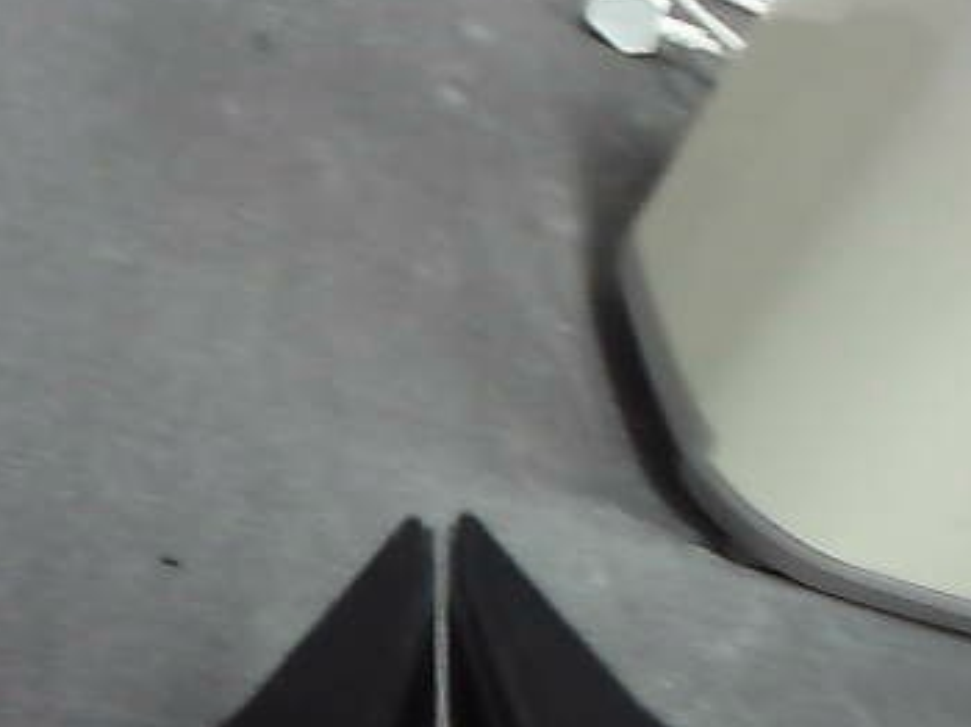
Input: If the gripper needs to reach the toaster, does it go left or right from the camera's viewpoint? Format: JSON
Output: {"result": "right"}
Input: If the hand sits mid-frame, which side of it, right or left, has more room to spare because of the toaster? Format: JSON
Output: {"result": "left"}
